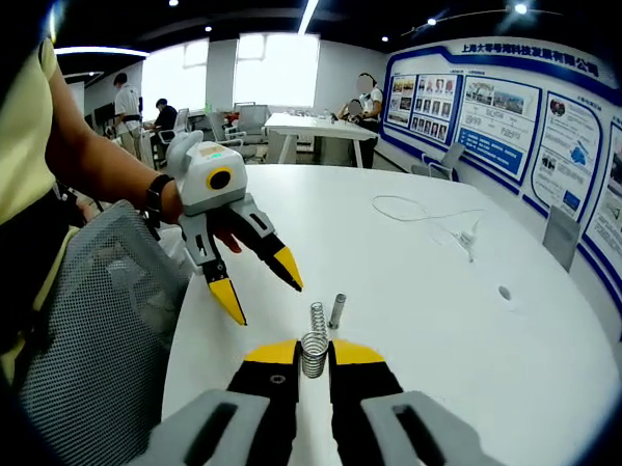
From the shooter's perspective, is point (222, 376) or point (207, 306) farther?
point (207, 306)

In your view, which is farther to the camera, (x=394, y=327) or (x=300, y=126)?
(x=300, y=126)

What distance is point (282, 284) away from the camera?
12.60 inches

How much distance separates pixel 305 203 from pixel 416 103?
353.9 cm

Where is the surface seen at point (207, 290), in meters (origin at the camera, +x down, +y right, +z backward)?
(0.084, -0.155, -0.294)

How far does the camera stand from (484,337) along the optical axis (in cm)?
23.7

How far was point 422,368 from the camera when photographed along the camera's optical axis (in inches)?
8.29

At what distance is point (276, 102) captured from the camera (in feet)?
12.334

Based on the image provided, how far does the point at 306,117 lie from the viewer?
2.958 meters

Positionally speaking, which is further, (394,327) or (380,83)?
(380,83)

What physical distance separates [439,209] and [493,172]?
1.947 meters

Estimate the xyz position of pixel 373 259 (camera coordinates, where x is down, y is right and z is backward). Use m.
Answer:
(0.049, 0.113, -0.384)

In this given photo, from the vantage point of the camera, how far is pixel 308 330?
10.19 inches

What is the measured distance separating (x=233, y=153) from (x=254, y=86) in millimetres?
4486

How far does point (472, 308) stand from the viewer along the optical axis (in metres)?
0.290

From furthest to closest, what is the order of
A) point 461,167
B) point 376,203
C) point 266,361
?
point 461,167, point 376,203, point 266,361

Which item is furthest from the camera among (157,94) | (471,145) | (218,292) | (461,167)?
(157,94)

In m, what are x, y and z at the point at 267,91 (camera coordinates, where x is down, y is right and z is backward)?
(-2.785, -0.867, -3.618)

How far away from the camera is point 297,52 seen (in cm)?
321.5

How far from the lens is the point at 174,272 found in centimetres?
28.8

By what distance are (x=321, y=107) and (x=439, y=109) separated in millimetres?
2369

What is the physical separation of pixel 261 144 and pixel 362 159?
1.510 meters

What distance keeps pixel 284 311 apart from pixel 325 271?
103mm
